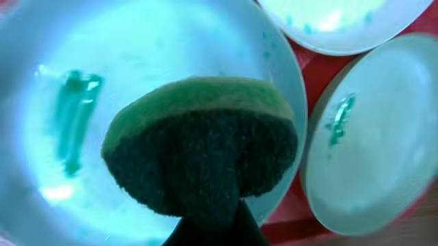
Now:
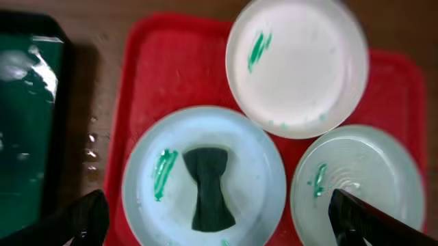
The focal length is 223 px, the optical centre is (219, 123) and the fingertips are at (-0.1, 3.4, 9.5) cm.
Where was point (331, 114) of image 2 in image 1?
[383, 14]
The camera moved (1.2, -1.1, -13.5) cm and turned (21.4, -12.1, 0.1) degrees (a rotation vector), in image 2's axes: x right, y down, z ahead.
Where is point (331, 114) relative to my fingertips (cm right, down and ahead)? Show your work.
Same point in image 1: (383, 14)
Lens distortion: small
Corrected for the turn = (383, 14) rotated by (-21.4, 12.1, -0.1) degrees = (444, 94)
Parallax in x = 444 − 331 = 113 px
Pixels from centre = 444 − 219 = 225 px
Depth = (focal length × move right − pixels from centre × move ahead) / parallax = (223 × 1.2 − 225 × (-13.5)) / 113 = (267.6 − (-3037.5)) / 113 = 3305.1 / 113 = 29.2 cm
Right of the camera ≈ 14.8 cm
Down from the camera ≈ -1.2 cm
Offset = (right, down, depth) − fingertips = (14.8, -1.2, 29.2) − (-0.1, 3.4, 9.5) = (14.9, -4.6, 19.7) cm
Between the fingers? no
